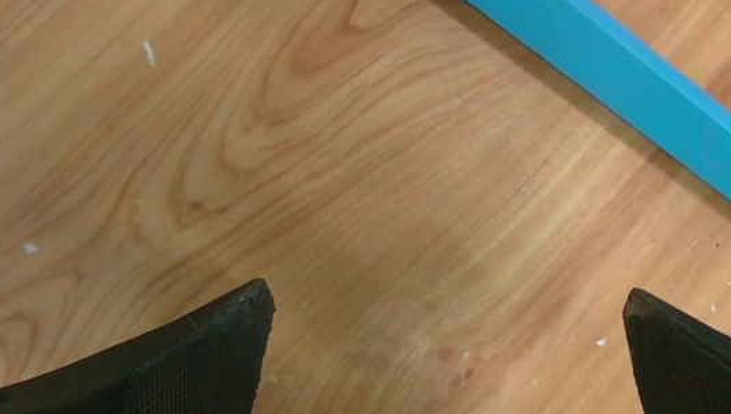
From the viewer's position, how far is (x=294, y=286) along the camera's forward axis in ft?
0.617

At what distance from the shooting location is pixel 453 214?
7.53 inches

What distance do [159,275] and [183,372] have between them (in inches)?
3.24

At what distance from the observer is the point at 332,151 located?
0.185 meters

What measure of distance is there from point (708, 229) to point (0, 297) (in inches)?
9.08

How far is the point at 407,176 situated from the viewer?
0.188 meters

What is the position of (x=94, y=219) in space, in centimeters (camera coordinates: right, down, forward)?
(-7.7, 0.4, 18.0)

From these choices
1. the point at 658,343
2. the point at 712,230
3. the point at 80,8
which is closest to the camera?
the point at 658,343

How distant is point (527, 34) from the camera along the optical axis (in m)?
0.179

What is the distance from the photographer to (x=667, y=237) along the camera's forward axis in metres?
0.201

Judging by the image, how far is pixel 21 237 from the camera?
0.584ft

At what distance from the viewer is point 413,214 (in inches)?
7.47

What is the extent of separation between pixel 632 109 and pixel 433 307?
0.304ft

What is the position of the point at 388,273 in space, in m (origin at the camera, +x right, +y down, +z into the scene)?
(0.008, 0.021, 0.191)

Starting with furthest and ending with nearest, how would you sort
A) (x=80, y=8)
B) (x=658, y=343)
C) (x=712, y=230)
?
(x=712, y=230) > (x=80, y=8) > (x=658, y=343)

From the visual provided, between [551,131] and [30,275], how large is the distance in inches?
6.43

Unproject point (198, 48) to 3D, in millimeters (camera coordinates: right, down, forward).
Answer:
(-47, -45, 178)

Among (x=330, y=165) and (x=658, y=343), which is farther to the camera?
(x=330, y=165)

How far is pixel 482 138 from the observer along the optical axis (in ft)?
0.622

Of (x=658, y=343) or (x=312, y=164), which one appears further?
(x=312, y=164)

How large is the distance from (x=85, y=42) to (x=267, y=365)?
10.7cm

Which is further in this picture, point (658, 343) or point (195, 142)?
point (195, 142)

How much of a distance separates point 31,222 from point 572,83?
0.554ft
